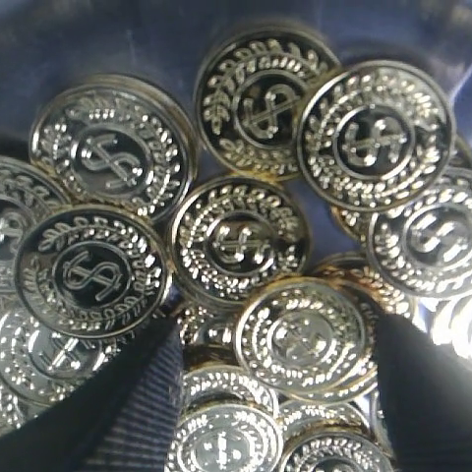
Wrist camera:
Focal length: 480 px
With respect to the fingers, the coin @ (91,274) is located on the left.
